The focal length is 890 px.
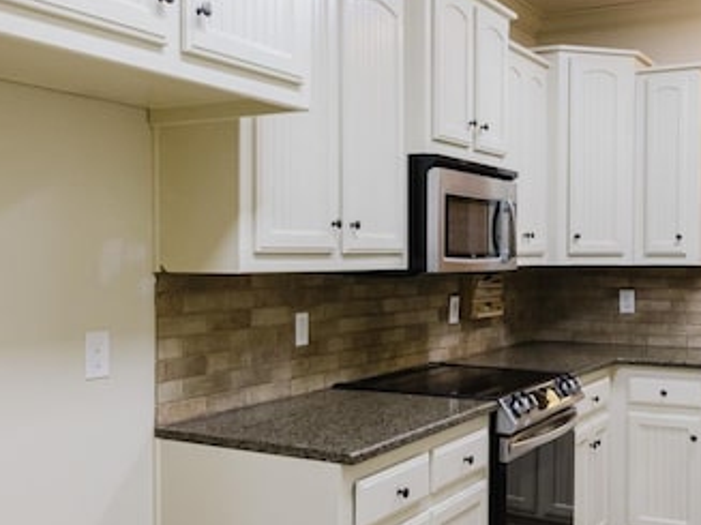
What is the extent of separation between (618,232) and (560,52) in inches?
36.0

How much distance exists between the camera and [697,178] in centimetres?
422

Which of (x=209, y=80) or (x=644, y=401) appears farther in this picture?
(x=644, y=401)

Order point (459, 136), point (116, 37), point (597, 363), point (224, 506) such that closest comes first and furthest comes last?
point (116, 37)
point (224, 506)
point (459, 136)
point (597, 363)

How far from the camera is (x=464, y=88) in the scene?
324cm

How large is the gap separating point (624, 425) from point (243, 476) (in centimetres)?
236

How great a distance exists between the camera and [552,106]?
4220 millimetres

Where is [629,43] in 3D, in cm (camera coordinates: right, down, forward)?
(150, -118, 473)

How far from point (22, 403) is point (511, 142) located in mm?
2322

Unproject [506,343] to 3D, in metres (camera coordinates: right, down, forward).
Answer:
(0.82, 0.42, 4.60)

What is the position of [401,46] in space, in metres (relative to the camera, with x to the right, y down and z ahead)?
(0.17, -0.72, 2.98)

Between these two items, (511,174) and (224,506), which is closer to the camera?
(224,506)

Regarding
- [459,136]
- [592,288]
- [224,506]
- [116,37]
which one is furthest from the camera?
[592,288]

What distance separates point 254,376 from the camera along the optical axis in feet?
9.31

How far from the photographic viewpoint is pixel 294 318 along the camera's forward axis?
3.01 m

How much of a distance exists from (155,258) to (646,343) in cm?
302

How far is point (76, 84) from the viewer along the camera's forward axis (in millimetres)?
2093

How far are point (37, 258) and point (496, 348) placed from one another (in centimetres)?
274

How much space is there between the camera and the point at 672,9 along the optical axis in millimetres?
4573

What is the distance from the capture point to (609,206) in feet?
14.1

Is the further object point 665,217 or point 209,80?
point 665,217

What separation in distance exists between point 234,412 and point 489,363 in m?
1.56

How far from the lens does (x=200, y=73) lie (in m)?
1.92
